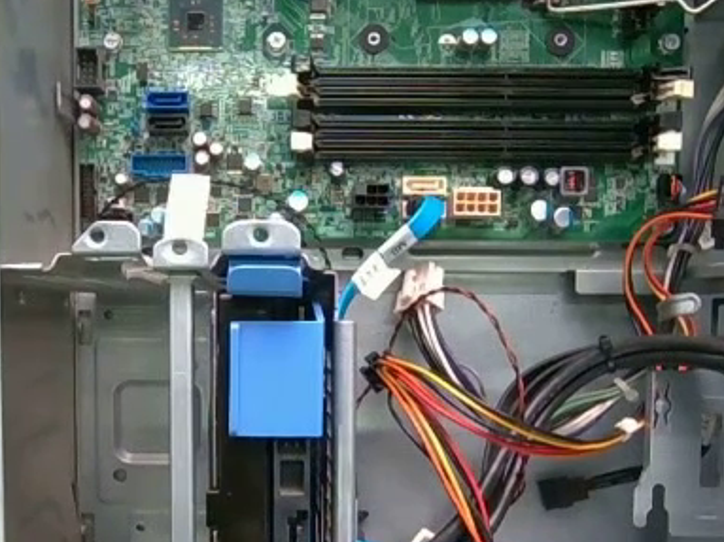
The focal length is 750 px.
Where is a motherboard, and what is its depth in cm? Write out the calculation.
Location: (344, 57)
Edges: (76, 70), (681, 70)
Size in the image = 681 − 76 = 605 px
Physical size ≈ 23.5 cm
Depth = focal length × physical size / size in the image = 750 × 23.5 / 605 = 29.1 cm
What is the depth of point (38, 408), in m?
0.265
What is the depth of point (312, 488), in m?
0.174
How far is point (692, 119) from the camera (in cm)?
30.3
